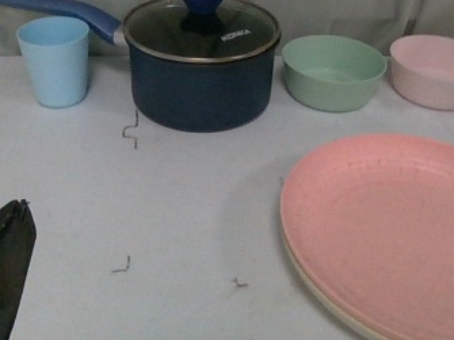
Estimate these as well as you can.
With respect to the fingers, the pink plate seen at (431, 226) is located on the right.
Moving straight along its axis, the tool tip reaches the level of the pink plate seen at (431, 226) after 25 centimeters.
